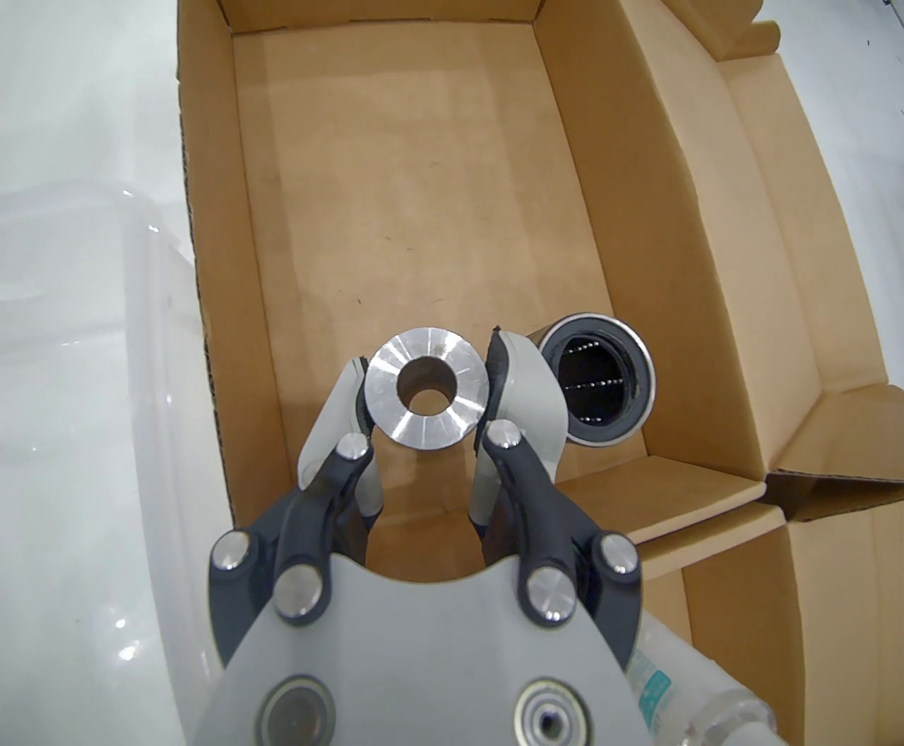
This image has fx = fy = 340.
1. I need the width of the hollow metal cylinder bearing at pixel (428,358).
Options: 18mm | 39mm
39mm
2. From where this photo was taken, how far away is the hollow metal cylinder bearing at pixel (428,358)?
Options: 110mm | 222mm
110mm
